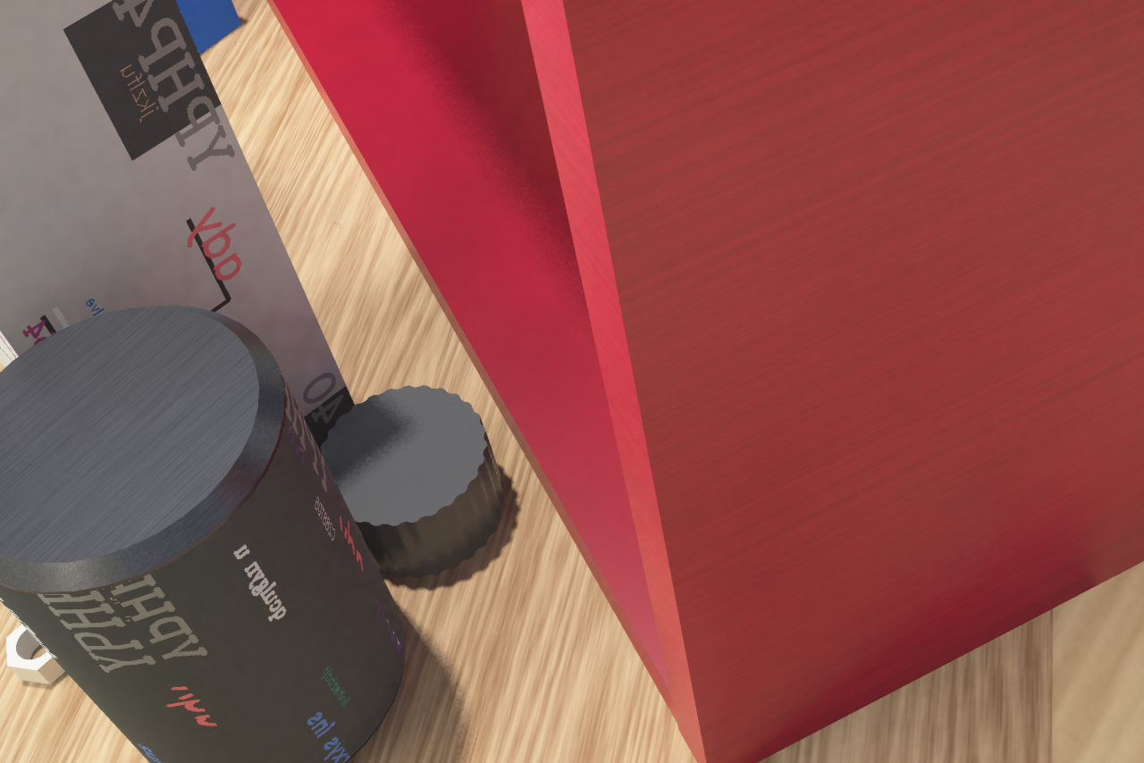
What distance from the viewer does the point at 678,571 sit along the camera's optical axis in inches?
10.06

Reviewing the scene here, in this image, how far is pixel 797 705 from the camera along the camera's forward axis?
31.8 cm

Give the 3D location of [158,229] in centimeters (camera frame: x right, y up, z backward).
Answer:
(-9.8, 3.6, -32.6)

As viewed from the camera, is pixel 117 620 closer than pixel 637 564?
Yes

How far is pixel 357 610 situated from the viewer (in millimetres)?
324

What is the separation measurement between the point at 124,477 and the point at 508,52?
271mm

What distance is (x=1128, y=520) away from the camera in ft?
1.074

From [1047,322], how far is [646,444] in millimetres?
82

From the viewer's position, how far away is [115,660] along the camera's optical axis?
284mm

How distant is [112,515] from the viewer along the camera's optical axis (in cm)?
26.7

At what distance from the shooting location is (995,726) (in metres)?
0.327

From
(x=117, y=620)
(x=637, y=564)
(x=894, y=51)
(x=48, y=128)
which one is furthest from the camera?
(x=637, y=564)

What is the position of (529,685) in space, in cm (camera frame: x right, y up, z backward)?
(-1.1, -7.8, -35.3)

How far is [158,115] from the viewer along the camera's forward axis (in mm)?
310

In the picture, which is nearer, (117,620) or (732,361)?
(732,361)

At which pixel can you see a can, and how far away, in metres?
(189, 544), 0.265 metres

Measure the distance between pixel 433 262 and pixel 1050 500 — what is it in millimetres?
208

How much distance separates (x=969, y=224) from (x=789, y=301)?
0.109ft
